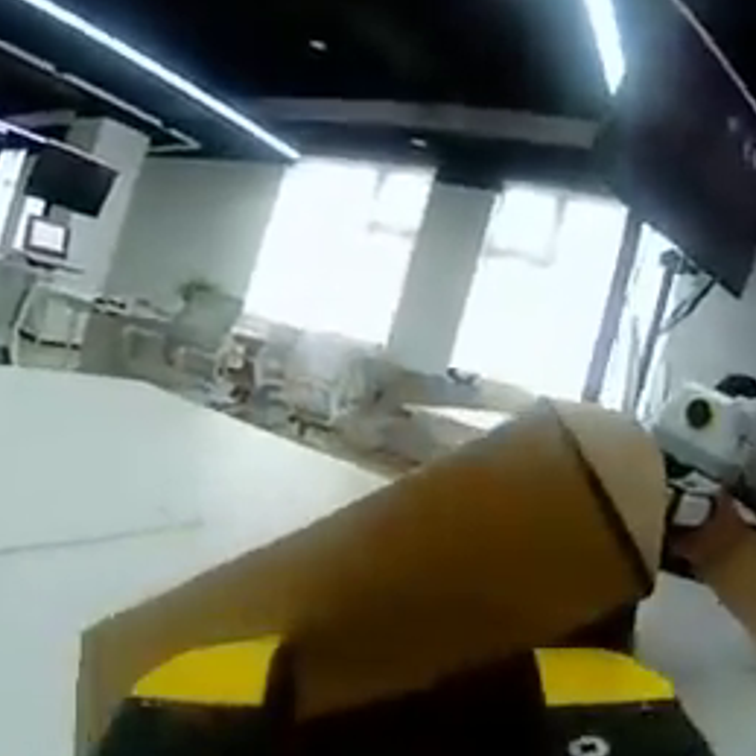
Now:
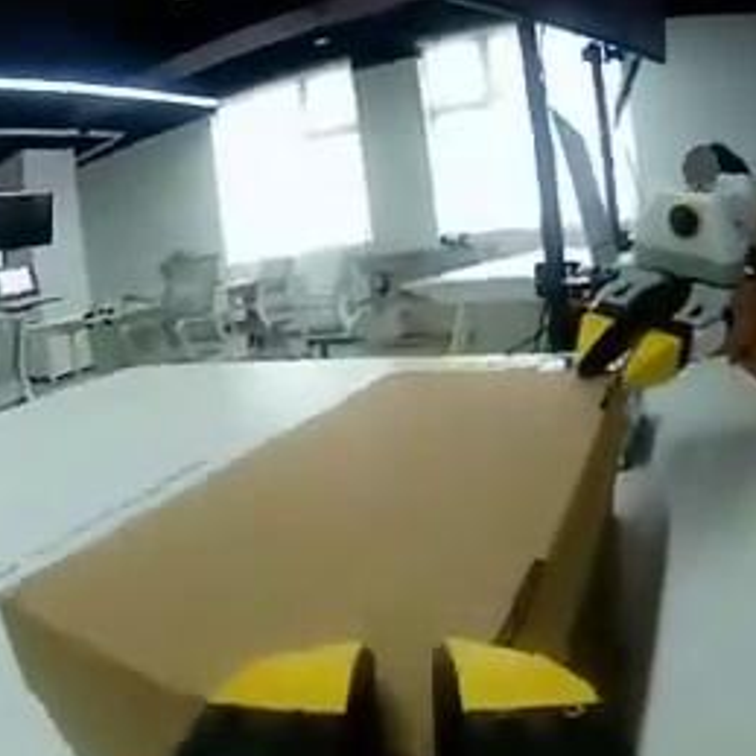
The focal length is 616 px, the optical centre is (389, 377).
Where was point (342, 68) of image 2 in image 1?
[425, 175]
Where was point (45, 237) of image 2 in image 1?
[92, 209]
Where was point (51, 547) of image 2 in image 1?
[48, 545]
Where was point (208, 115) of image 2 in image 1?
[286, 165]
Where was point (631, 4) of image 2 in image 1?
[732, 233]
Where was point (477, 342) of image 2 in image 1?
hidden
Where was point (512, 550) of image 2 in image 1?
hidden
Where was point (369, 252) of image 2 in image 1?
[376, 356]
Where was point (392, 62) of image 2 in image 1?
[472, 188]
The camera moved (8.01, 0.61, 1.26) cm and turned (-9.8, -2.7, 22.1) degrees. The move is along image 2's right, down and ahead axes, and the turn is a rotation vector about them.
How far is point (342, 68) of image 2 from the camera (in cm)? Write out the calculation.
In image 1: (425, 175)
Lens distortion: too large to triangulate
Estimated depth ≈ 469.3 cm
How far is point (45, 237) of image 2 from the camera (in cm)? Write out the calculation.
In image 1: (92, 209)
Lens distortion: too large to triangulate
Estimated depth ≈ 324.3 cm
